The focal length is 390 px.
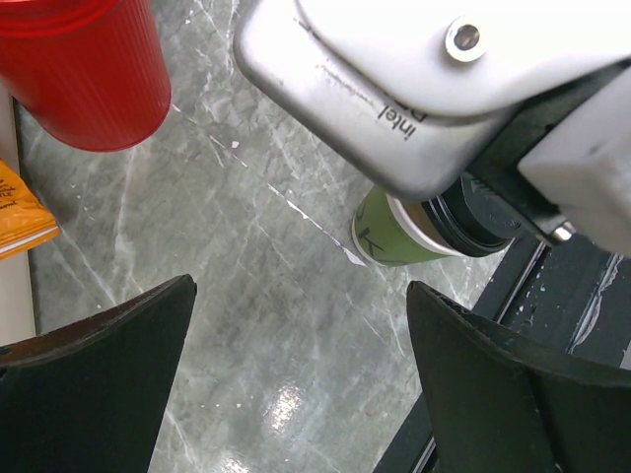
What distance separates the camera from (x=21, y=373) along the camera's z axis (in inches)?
2.42

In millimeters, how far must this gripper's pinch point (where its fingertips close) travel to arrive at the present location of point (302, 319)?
171

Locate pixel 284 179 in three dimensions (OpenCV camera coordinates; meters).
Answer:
(-0.026, -0.051, 0.332)

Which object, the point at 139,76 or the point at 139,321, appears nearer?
the point at 139,321

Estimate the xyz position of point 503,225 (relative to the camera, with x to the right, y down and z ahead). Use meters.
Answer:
(0.103, -0.007, 0.208)

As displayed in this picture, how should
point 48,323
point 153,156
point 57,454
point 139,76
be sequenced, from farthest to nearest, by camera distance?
point 153,156, point 48,323, point 139,76, point 57,454

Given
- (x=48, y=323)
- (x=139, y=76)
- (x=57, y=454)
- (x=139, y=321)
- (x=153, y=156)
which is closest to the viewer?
(x=57, y=454)

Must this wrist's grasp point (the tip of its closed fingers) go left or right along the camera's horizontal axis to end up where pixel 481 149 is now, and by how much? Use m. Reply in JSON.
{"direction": "right", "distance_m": 0.030}

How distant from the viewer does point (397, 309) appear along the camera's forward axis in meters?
0.333

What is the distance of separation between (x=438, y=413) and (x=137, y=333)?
8.6 cm

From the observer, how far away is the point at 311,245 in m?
0.326

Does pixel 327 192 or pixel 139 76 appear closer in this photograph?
pixel 139 76

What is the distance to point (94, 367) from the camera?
0.268ft

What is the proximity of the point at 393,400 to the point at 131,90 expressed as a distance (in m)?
0.305

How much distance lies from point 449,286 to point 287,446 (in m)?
0.192

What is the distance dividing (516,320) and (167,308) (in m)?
0.336

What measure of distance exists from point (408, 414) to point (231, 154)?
26.4 centimetres

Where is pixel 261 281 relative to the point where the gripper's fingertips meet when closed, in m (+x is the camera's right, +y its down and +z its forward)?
(-0.036, 0.016, 0.162)

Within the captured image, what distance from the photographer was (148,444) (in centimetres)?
11.0

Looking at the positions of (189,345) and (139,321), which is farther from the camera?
(189,345)

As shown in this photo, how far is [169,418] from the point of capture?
0.912 ft

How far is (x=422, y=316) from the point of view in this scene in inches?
4.97

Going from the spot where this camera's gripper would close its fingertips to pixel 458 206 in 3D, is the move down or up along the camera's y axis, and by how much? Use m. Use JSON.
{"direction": "up", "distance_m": 0.034}

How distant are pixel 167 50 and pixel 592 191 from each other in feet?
1.195

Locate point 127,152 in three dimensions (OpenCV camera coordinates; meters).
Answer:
(-0.149, -0.069, 0.307)

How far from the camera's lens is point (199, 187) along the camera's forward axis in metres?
0.314

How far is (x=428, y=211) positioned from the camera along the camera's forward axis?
201mm
